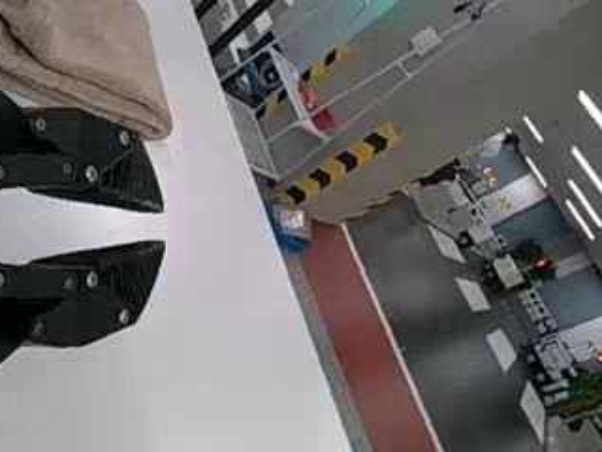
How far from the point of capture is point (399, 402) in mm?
2731

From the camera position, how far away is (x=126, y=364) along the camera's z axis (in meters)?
0.279

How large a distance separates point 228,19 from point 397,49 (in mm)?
1811

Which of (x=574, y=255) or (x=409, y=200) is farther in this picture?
(x=574, y=255)

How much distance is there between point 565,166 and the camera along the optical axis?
8.403 metres

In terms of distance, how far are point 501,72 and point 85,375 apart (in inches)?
88.86

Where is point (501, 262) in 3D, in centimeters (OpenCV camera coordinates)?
(490.8, 89.9, 996.8)

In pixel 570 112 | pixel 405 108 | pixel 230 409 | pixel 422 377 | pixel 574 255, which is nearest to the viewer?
pixel 230 409

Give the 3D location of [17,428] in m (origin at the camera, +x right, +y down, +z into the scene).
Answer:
(-0.149, 0.106, 0.213)

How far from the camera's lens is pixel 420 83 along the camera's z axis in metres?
2.132

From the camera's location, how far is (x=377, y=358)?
2780mm

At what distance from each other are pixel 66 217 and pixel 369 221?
3926mm

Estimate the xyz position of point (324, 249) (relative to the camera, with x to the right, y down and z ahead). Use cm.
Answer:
(16.5, 16.5, 288.6)

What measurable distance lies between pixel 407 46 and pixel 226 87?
3.723 feet

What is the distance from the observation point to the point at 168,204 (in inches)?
15.45

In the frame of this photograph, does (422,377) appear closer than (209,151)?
No

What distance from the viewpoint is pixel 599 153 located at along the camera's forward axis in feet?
20.060

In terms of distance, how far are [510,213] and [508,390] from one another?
8825 mm

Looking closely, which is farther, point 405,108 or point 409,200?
point 409,200

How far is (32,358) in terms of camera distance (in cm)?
23.5

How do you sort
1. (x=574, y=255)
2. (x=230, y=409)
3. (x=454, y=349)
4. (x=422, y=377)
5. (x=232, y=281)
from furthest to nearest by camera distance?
(x=574, y=255), (x=454, y=349), (x=422, y=377), (x=232, y=281), (x=230, y=409)

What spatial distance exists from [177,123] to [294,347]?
11.28 inches

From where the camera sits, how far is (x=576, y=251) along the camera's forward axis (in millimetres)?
12196
